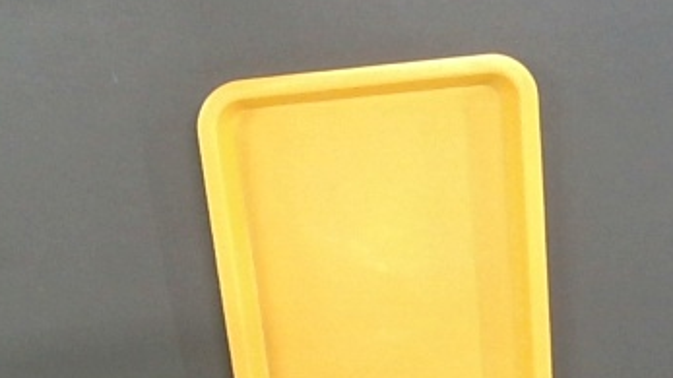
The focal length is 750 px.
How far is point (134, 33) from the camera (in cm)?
59.5
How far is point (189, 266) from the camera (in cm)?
63.8
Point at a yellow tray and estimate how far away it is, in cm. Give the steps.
Location: (381, 262)
Edges: (218, 282), (546, 247)
Size in pixels = √((546 - 218)² + (282 - 247)²) = 330 px
Actual size ≈ 27.1 cm
Distance from the camera = focal length · actual size / size in pixels = 750 · 27.1 / 330 = 61.6 cm
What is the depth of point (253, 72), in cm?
60.3
